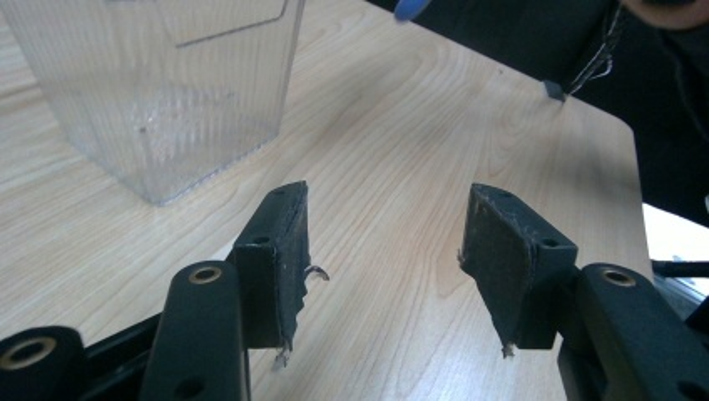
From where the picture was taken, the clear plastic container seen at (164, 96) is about 15.1cm away.
